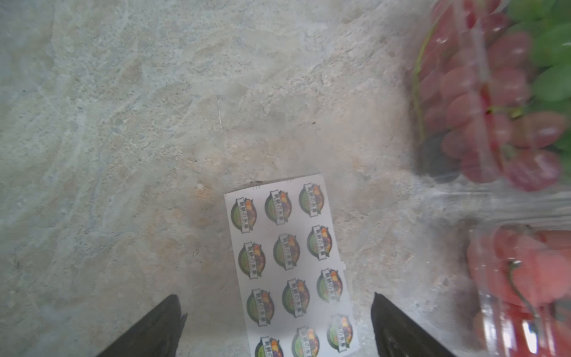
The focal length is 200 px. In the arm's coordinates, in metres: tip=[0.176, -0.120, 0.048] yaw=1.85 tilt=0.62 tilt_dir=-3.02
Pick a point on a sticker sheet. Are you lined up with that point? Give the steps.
Sticker sheet: pixel (290, 267)
Where the gripper would land if lowered vertically: (270, 275)
Error right in the image ≈ 0.014 m
Error up in the image ≈ 0.004 m
Image right, in the arm's axes = (cos(yaw), sin(yaw)) = (cos(1.85), sin(1.85)) = (-0.276, 0.961)
Image up, in the arm's axes = (-sin(yaw), cos(yaw)) = (-0.961, -0.276)
Move = error right × image right + error up × image up = 0.014 × (-0.276, 0.961) + 0.004 × (-0.961, -0.276) = (-0.008, 0.012) m
New position = tip + move = (0.176, -0.120) + (-0.008, 0.012) = (0.168, -0.108) m
Length of the move = √((-0.008)² + 0.012²) = 0.014 m
Lined up (within 0.02 m)? 0.014 < 0.02, so yes
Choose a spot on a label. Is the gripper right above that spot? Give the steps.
Label: pixel (284, 237)
Where the gripper would land if lowered vertically: (270, 275)
Error right in the image ≈ 0.010 m
Error up in the image ≈ 0.023 m
Image right, in the arm's axes = (cos(yaw), sin(yaw)) = (cos(1.85), sin(1.85)) = (-0.276, 0.961)
Image up, in the arm's axes = (-sin(yaw), cos(yaw)) = (-0.961, -0.276)
Move = error right × image right + error up × image up = 0.010 × (-0.276, 0.961) + 0.023 × (-0.961, -0.276) = (-0.025, 0.003) m
New position = tip + move = (0.176, -0.120) + (-0.025, 0.003) = (0.151, -0.117) m
Length of the move = √((-0.025)² + 0.003²) = 0.025 m
Lined up (within 0.02 m)? 0.025 ≥ 0.02, so no
